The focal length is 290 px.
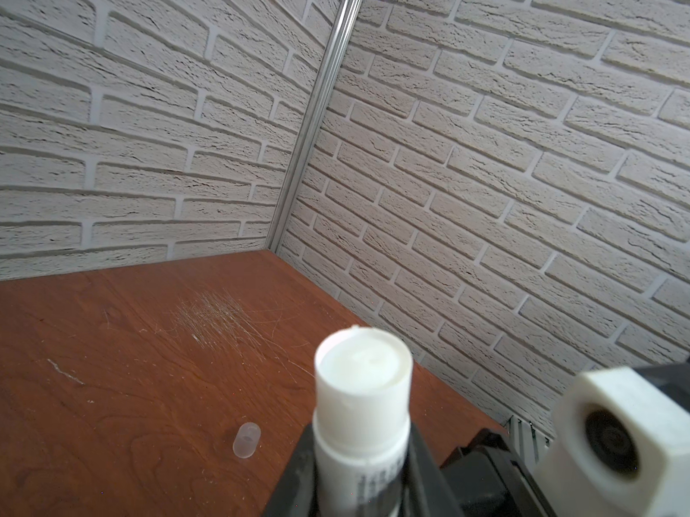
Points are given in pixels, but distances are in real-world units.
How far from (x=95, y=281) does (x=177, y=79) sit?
327mm

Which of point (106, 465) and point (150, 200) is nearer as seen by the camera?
point (106, 465)

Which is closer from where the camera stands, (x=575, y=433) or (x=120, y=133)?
(x=575, y=433)

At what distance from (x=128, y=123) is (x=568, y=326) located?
83.2cm

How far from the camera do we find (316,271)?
2.682 feet

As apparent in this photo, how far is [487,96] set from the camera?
0.56 m

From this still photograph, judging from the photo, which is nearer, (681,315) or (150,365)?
(150,365)

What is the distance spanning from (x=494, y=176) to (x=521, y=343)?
0.33m

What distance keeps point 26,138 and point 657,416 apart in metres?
0.62

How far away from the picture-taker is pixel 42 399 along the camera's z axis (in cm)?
31.0

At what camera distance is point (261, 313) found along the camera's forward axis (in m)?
0.57

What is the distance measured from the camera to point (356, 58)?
69.2cm

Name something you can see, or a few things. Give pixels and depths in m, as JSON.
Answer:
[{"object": "small translucent cap", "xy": [246, 440], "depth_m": 0.332}, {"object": "white glue stick", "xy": [364, 403], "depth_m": 0.062}]

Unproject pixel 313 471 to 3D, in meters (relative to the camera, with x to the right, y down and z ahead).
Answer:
(-0.008, 0.054, 0.077)

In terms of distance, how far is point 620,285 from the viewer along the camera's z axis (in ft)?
1.61

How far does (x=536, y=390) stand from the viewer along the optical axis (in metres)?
0.58

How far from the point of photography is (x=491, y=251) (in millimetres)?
590

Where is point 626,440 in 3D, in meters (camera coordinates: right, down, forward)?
(0.088, 0.053, 0.083)
